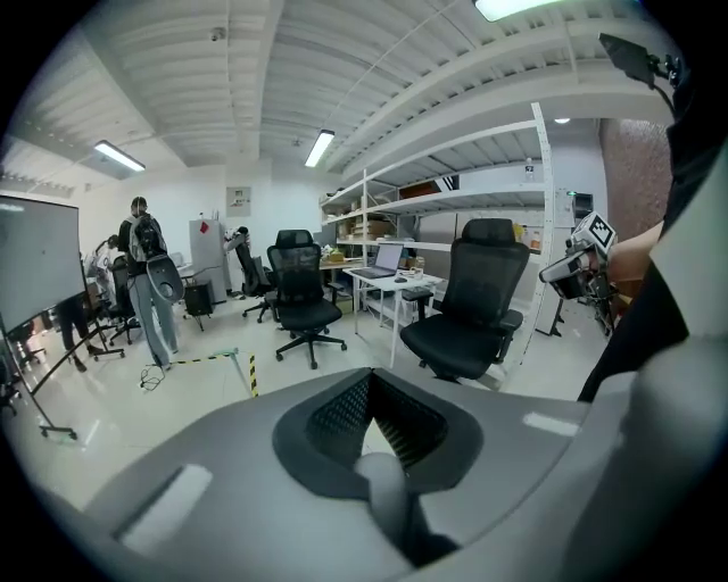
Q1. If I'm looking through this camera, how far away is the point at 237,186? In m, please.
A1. It's 2.559 m away.

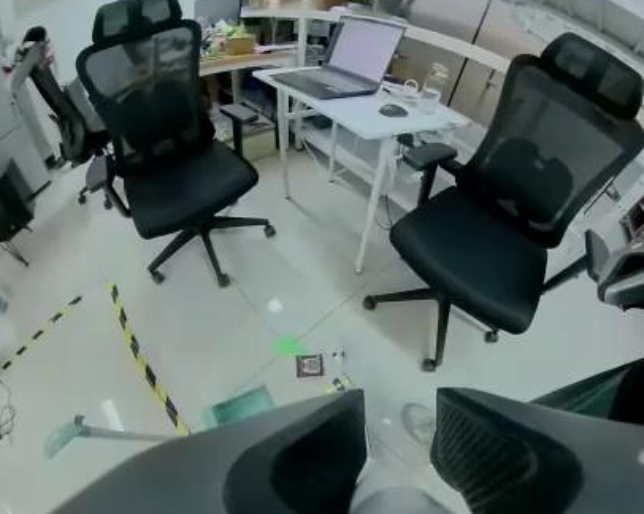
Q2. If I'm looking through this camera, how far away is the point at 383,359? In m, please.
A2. It's 0.939 m away.

